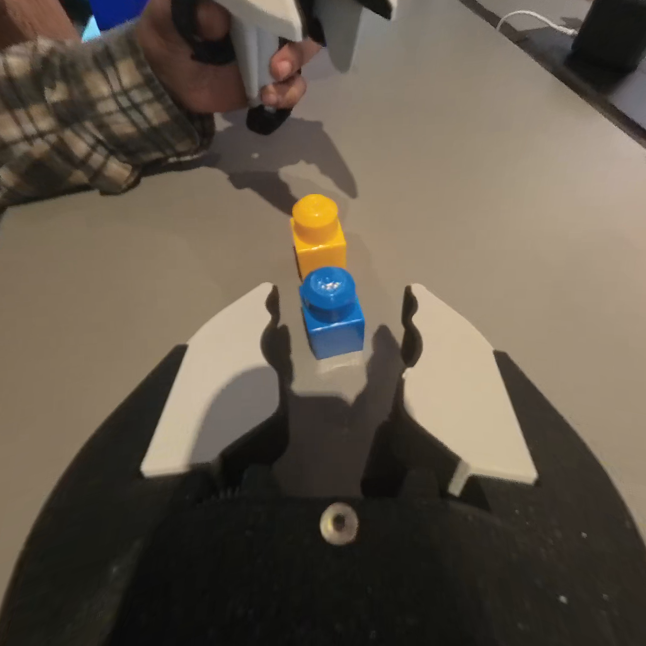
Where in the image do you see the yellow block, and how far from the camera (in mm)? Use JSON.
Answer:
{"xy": [318, 239], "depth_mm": 188}

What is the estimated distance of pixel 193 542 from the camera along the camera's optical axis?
50 millimetres

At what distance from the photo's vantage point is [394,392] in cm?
18.3

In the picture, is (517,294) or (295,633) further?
(517,294)

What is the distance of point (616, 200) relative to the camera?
0.239 metres

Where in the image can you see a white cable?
(527,12)

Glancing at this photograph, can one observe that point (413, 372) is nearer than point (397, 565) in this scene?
No

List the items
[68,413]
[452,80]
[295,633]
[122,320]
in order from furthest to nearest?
1. [452,80]
2. [122,320]
3. [68,413]
4. [295,633]

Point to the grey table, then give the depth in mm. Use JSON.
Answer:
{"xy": [493, 186], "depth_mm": 259}

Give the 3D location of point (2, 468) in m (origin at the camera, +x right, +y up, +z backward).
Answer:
(-0.173, -0.078, -0.184)

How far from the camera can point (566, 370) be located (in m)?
0.179

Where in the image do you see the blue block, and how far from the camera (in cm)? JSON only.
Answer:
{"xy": [332, 319], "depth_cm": 16.3}

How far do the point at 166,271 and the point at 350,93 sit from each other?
0.957 feet

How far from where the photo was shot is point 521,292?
207 mm

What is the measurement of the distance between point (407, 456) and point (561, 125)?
0.389 meters

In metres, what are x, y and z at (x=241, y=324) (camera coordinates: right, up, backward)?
(-0.026, 0.000, -0.102)

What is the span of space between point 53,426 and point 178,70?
0.248m

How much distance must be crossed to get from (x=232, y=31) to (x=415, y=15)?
18.29 inches

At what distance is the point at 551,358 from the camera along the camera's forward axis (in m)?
0.184

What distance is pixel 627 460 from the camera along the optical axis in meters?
0.155

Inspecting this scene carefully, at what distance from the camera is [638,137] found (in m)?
0.275
